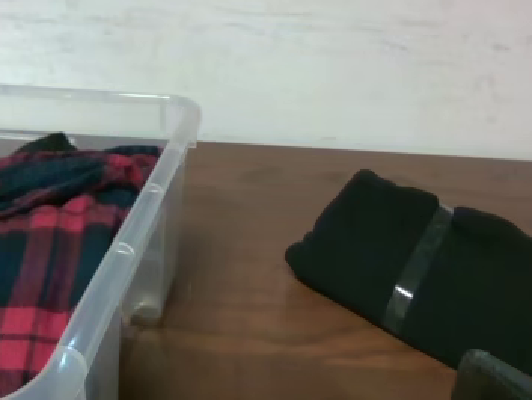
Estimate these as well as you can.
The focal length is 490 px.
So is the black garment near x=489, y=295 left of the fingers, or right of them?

Right.

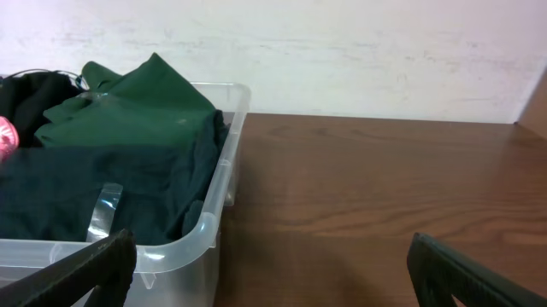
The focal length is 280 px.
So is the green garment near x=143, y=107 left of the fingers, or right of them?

Left.

